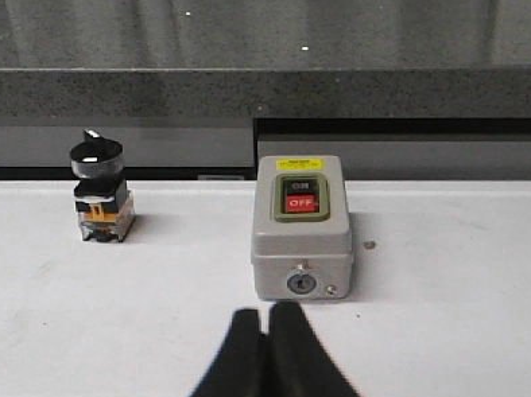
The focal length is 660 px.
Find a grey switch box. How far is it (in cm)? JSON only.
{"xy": [302, 237], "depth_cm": 37.4}
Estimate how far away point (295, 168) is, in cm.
43.8
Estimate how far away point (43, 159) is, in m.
0.544
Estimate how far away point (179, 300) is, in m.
0.404
